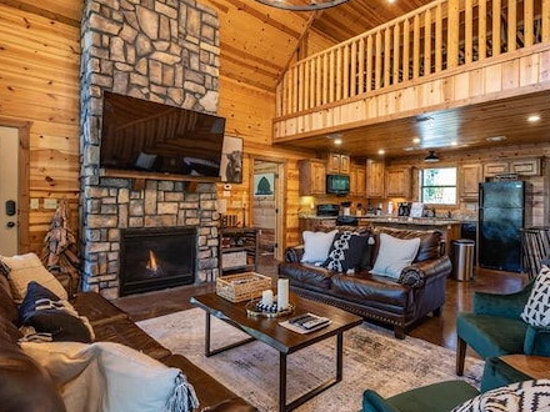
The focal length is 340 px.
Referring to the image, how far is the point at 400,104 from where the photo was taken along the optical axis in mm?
4483

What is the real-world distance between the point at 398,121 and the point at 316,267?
2.42 metres

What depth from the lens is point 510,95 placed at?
3.44 meters

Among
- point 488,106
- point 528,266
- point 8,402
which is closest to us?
point 8,402

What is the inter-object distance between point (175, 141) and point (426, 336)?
3780mm

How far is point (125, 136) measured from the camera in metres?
4.27

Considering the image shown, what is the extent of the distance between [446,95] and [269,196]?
4521 millimetres

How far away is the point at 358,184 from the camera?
832 centimetres

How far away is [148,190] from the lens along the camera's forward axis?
4.73 m

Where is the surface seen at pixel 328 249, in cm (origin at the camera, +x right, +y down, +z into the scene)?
(65, 51, 404)

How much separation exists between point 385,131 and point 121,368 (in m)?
5.22

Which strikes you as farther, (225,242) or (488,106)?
(225,242)

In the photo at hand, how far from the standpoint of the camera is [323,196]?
772 centimetres

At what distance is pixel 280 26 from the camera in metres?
5.76

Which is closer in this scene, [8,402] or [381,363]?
[8,402]

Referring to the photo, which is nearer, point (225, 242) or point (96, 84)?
point (96, 84)

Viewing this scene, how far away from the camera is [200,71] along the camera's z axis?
5.12 metres

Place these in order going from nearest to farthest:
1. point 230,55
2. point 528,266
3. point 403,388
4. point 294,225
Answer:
point 403,388 → point 528,266 → point 230,55 → point 294,225

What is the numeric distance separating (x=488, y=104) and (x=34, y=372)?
447 cm

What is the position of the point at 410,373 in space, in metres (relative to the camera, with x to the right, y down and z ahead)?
(0.99, 1.22, 2.41)

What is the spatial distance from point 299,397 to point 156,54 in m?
4.47

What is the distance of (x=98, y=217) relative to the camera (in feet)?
14.2

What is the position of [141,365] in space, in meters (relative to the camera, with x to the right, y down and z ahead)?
(-0.35, 0.43, 0.96)
